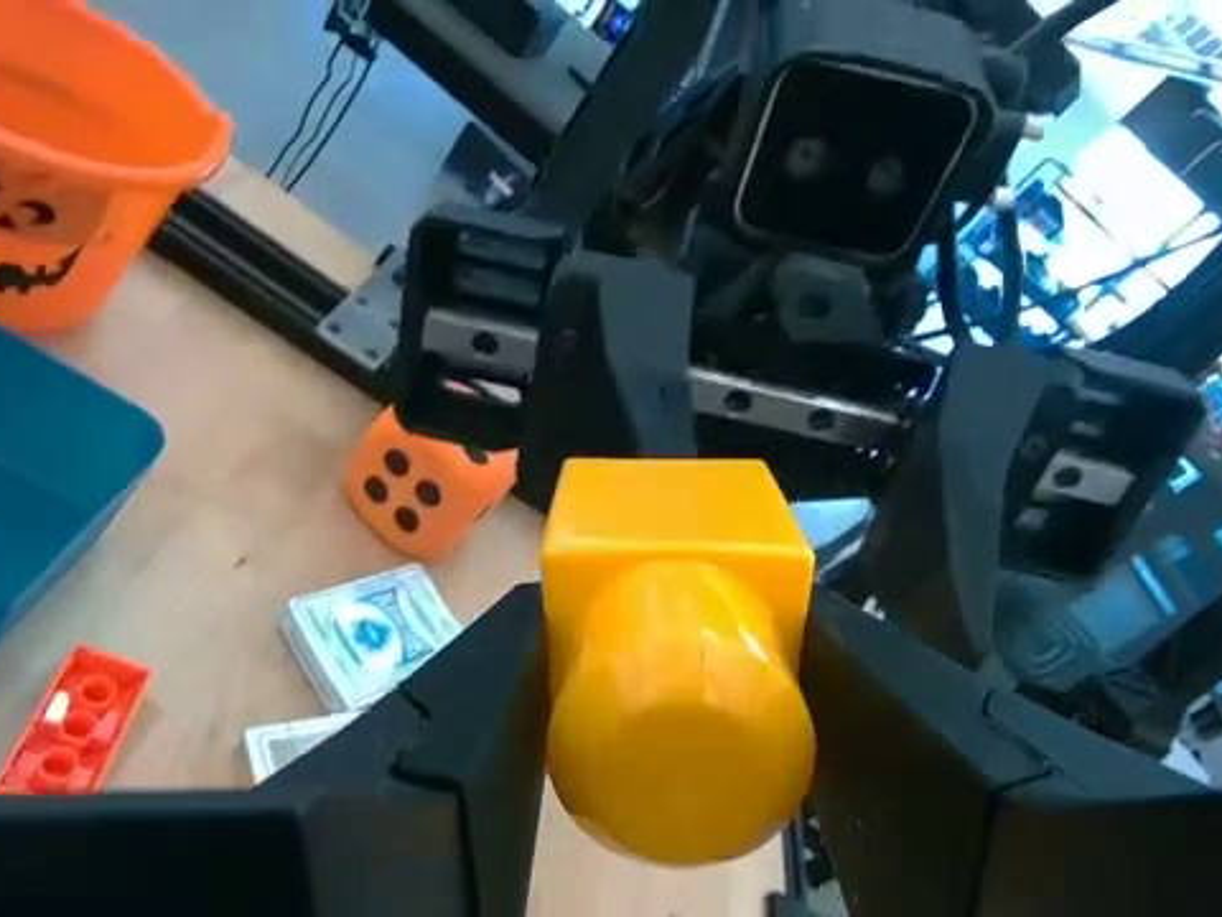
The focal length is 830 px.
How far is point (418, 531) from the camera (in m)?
0.493
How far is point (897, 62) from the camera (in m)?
0.168
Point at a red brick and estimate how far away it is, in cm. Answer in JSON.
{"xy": [75, 722], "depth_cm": 31.4}
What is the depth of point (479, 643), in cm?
8.6
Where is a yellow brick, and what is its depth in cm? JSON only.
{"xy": [675, 648], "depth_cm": 8.0}
